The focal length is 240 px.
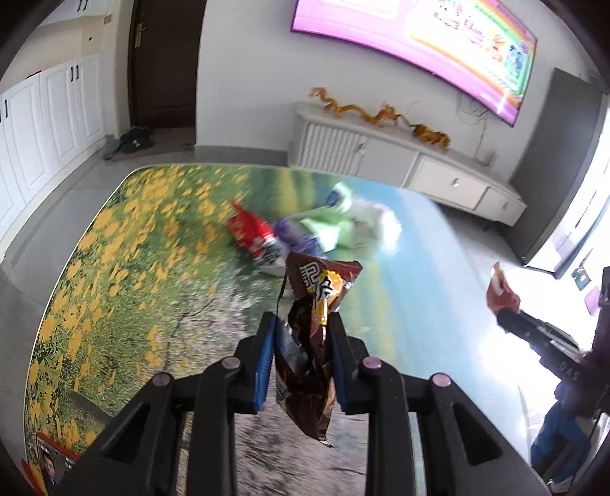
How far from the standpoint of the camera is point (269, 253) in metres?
0.226

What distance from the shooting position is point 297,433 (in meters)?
0.137

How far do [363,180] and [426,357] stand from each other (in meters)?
0.317

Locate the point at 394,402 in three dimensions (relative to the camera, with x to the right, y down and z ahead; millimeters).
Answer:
(27, 43, 55)

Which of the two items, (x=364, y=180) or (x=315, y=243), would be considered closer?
(x=315, y=243)

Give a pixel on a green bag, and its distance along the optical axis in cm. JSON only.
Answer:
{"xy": [327, 225], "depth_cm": 25.0}

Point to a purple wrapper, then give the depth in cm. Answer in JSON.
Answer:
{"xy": [293, 232], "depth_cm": 23.1}

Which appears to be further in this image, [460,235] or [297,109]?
[460,235]

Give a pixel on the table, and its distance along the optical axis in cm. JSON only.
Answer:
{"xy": [133, 267], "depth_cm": 20.5}

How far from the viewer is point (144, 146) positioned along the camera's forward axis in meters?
1.324

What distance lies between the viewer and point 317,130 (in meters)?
0.943

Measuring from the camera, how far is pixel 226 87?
0.997m

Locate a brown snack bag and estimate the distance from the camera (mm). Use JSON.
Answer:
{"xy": [313, 343], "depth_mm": 98}

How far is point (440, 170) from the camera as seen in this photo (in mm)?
1070

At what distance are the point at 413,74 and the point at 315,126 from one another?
2.321ft

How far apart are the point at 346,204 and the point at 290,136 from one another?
1.174 meters

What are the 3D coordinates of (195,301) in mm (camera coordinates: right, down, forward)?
(-98, 40, 197)

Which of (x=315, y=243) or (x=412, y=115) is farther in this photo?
(x=412, y=115)

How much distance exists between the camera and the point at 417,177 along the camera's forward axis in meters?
1.121

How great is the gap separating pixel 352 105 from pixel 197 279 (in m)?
1.186

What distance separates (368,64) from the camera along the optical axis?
88.0 cm
